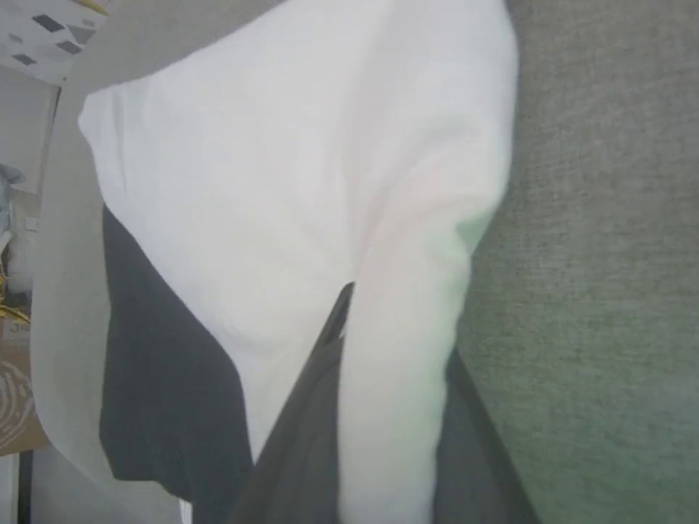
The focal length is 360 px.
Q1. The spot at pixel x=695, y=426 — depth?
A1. 71 millimeters

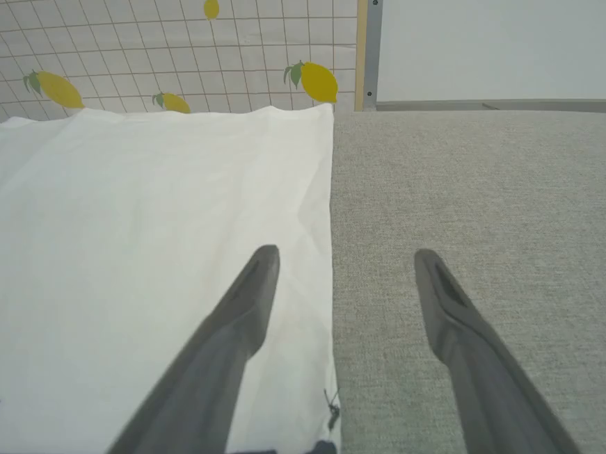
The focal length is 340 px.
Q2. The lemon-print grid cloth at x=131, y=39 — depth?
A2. 733 millimeters

